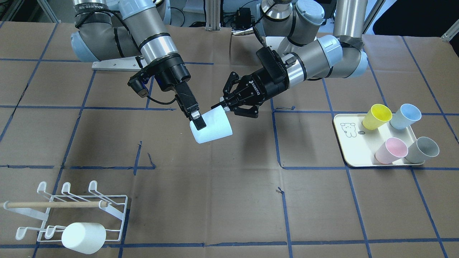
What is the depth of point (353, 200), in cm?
82.5
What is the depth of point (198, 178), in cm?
83.0
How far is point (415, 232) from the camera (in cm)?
77.9
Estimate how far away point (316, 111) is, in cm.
99.2
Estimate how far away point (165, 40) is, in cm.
54.2
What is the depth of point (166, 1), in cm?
93.4
